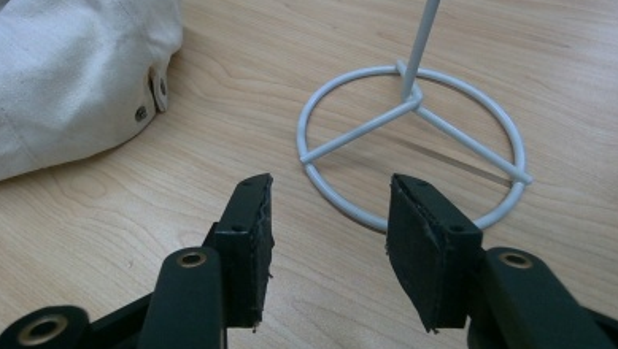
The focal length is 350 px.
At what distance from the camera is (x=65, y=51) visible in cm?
17.0

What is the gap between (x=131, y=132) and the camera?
0.679 feet

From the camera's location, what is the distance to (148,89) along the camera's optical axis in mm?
207

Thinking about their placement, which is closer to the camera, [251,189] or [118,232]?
[251,189]

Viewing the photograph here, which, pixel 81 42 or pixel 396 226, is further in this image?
pixel 81 42

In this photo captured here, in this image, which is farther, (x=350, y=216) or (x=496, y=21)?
(x=496, y=21)

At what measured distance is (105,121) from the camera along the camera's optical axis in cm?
18.6

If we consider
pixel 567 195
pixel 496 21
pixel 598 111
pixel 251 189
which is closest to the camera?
pixel 251 189

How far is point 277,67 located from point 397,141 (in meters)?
0.11

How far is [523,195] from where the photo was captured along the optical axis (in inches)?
7.49

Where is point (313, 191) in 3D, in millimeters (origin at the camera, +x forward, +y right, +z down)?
(190, 3, 9)

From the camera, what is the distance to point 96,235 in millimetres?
171

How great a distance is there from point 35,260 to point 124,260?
44 millimetres

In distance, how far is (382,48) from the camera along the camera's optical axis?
0.896 feet

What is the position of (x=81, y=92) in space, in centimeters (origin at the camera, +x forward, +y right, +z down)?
(17.4, -11.7, -4.2)

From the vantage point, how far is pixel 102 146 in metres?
0.20

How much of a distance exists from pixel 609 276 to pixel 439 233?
14.9 cm

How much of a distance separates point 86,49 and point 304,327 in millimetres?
175

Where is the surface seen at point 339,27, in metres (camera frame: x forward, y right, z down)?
(0.290, 0.025, -0.123)

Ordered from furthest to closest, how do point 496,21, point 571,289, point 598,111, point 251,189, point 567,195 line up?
point 496,21 → point 598,111 → point 567,195 → point 571,289 → point 251,189

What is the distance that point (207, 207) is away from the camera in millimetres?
183

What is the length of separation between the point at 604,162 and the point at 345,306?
0.587ft

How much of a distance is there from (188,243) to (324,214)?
0.231 feet
